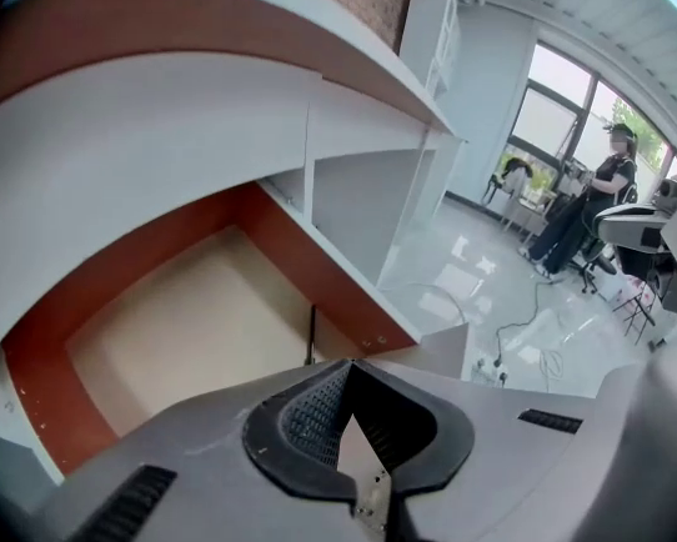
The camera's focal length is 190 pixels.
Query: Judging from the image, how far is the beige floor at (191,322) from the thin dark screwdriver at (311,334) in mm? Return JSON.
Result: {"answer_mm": 137}
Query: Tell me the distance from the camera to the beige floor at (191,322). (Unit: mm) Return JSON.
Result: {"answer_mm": 171}
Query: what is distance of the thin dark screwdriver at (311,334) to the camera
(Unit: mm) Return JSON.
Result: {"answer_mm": 229}
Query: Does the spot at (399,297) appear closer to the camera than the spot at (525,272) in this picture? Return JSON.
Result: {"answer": true}
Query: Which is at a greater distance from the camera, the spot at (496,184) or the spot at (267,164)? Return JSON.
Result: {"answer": "spot at (496,184)"}
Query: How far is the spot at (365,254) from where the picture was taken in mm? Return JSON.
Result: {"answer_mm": 846}
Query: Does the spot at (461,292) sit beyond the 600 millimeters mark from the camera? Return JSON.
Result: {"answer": true}
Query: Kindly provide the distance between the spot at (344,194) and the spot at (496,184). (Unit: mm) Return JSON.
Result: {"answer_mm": 2497}
